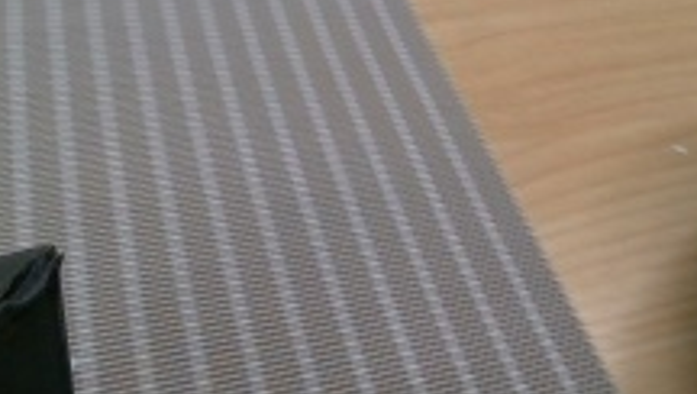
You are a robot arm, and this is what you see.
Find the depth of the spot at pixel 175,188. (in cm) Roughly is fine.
20 centimeters
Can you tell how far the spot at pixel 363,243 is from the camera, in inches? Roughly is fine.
8 inches
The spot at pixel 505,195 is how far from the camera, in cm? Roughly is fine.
21 centimeters
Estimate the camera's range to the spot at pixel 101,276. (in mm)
177 millimeters
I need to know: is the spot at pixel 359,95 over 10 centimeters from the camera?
yes
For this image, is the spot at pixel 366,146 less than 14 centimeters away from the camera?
no
